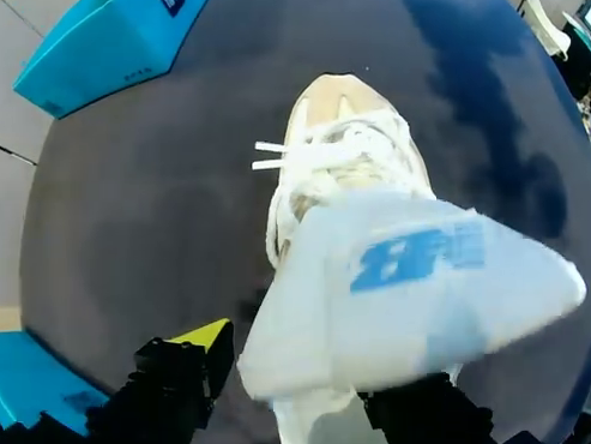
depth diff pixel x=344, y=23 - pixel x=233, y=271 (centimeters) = 4.5
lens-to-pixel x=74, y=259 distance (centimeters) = 22.4
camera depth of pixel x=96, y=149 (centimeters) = 25.3
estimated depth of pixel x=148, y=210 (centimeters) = 21.9
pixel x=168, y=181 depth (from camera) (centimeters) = 22.2
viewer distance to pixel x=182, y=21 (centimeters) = 25.3
